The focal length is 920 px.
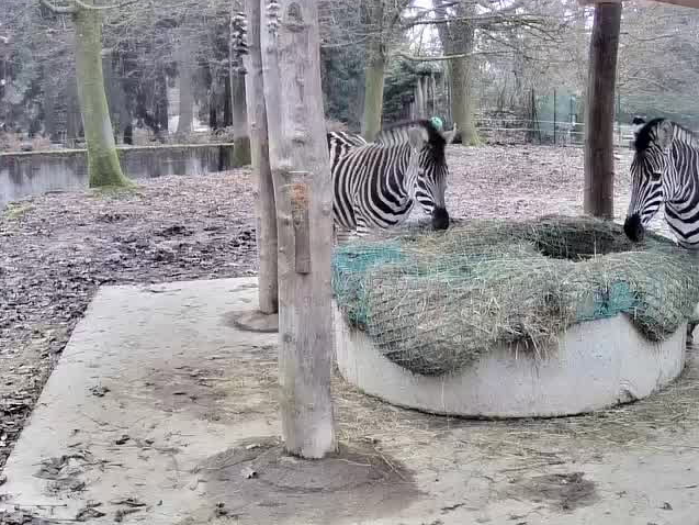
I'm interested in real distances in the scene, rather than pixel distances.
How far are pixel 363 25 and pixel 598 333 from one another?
13357mm

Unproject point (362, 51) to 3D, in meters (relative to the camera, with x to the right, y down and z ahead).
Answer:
(0.32, -4.89, 21.35)

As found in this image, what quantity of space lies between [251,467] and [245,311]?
3526mm

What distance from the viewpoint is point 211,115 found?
89.1ft

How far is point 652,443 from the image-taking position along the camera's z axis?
16.7ft

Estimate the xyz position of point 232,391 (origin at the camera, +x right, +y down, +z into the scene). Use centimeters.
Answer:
(-77, 85, 616)

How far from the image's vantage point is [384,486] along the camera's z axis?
461 cm

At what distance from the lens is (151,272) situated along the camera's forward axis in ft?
34.8

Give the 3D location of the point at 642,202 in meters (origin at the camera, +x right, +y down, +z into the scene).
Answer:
(2.23, -0.46, 6.83)

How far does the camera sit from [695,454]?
492 centimetres

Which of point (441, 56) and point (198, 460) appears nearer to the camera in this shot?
point (198, 460)

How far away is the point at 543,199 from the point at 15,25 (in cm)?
1438

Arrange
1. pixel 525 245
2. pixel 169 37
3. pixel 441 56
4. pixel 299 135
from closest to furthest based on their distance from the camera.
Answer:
pixel 299 135 → pixel 525 245 → pixel 441 56 → pixel 169 37

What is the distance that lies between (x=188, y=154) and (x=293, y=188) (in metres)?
17.2

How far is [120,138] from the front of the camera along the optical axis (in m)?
27.7

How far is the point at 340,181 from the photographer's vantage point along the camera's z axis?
8.83m

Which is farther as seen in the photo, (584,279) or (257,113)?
(257,113)

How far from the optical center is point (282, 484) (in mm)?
4634

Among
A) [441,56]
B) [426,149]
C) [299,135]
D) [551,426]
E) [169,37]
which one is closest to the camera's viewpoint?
[299,135]

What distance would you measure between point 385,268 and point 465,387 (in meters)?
1.03

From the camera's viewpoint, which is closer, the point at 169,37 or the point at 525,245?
the point at 525,245

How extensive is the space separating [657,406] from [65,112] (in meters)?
24.9

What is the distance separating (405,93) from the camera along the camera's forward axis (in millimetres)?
22111
